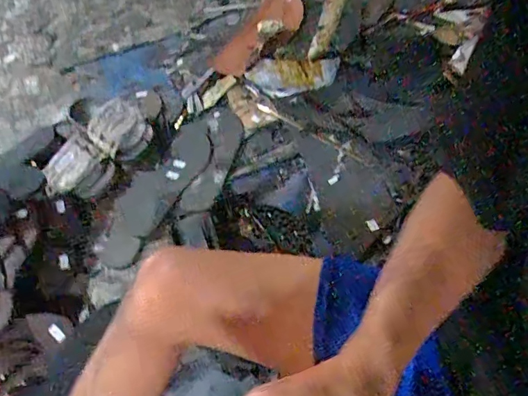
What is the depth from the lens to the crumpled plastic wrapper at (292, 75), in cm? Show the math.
Edges: (244, 76), (336, 74)
Actual span parallel to the image plane ≈ 18.7 cm
Span in the image = √((336 - 244)² + (76 - 74)²) = 92 px
Focal length ≈ 470 px
Depth = focal length × actual span / span in the image = 470 × 18.7 / 92 = 95.5 cm
